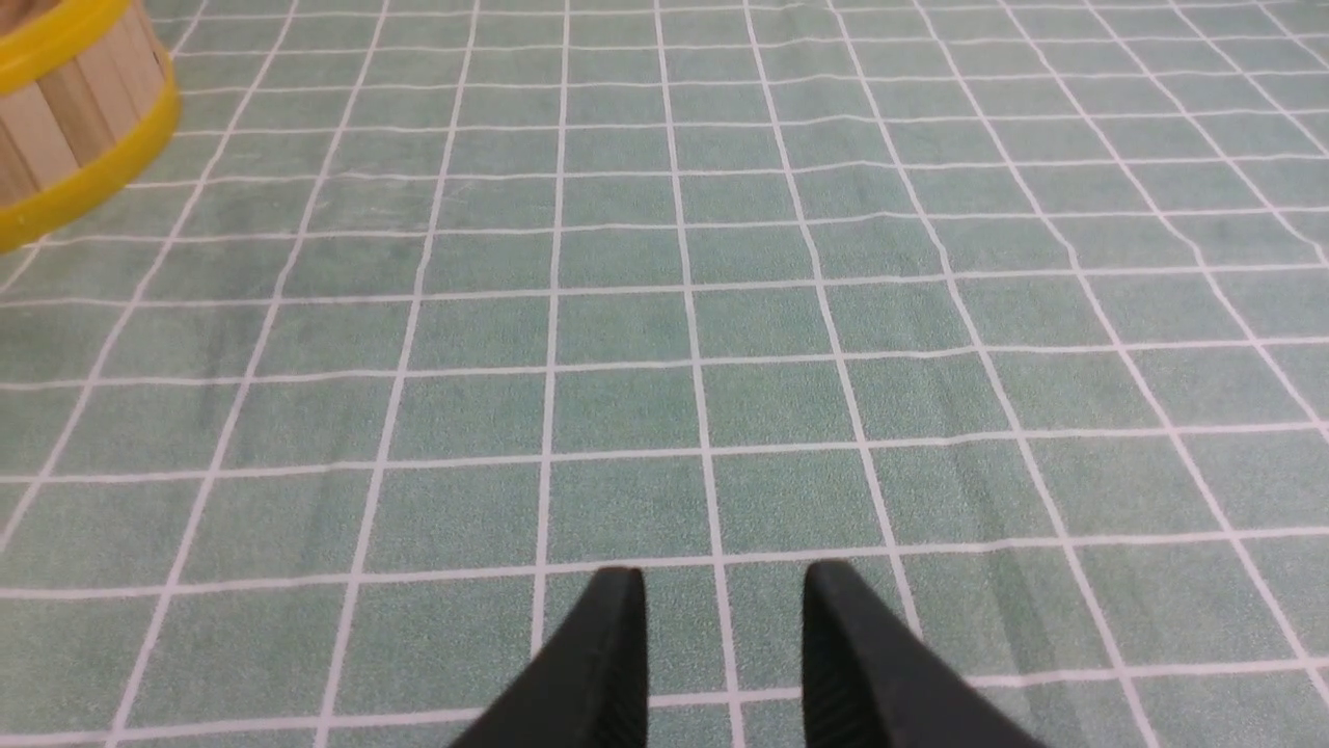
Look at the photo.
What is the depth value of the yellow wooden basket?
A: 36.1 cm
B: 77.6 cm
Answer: A
